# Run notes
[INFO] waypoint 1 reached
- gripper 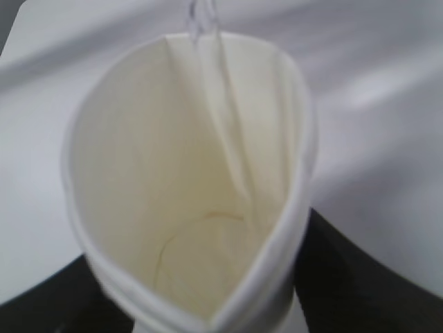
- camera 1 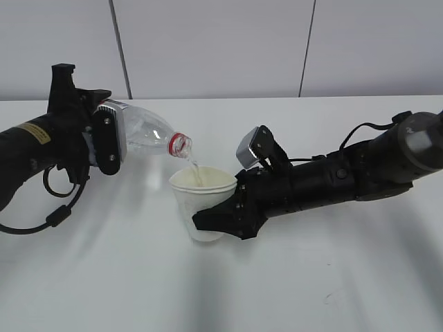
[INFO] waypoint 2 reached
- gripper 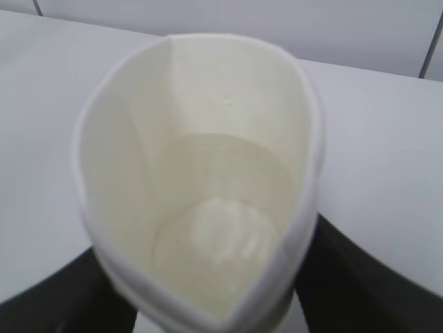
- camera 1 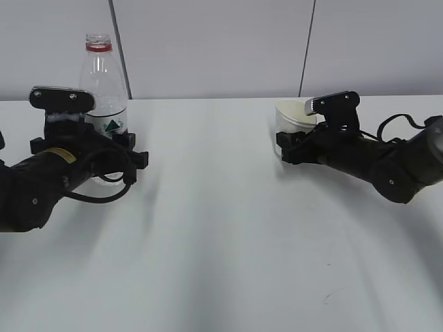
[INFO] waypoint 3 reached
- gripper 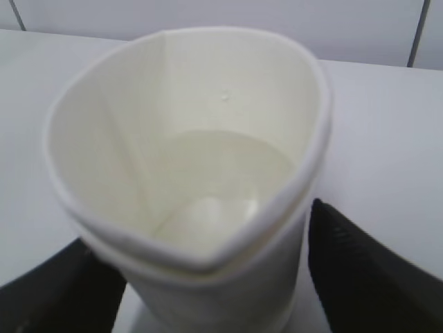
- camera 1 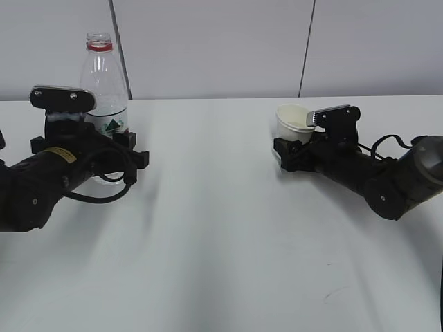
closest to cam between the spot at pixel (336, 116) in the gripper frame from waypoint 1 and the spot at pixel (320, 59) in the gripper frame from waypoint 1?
The spot at pixel (336, 116) in the gripper frame from waypoint 1
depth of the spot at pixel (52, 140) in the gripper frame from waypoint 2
Approx. 23.7 cm
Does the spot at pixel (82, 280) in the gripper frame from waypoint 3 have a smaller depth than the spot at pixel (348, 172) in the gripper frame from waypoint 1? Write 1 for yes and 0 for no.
1
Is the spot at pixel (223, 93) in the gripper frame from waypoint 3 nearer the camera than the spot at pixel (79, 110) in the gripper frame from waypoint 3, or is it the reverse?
The spot at pixel (79, 110) in the gripper frame from waypoint 3
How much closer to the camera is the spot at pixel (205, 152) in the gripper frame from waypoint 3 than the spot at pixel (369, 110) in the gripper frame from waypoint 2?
9.6 cm
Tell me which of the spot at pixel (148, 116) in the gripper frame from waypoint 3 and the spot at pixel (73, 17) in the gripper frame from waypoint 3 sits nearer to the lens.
The spot at pixel (148, 116) in the gripper frame from waypoint 3
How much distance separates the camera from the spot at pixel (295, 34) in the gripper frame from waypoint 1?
Approx. 29.4 cm
